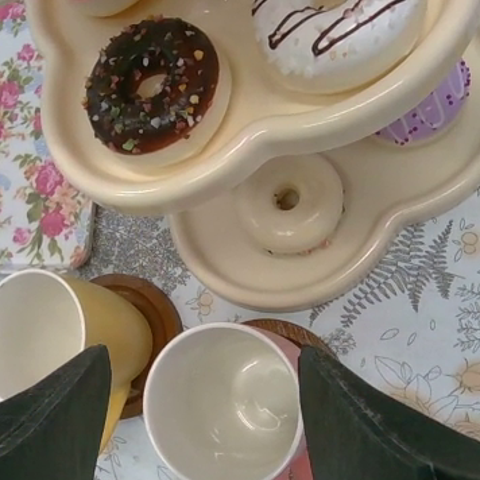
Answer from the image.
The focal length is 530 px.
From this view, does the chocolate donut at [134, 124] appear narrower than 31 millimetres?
no
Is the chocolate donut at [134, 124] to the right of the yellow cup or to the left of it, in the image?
right
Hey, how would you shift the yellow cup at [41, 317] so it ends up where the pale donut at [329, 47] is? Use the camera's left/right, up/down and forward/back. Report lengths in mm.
153 to the right / 108 up / 146 back
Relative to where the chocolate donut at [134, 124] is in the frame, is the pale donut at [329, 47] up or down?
up
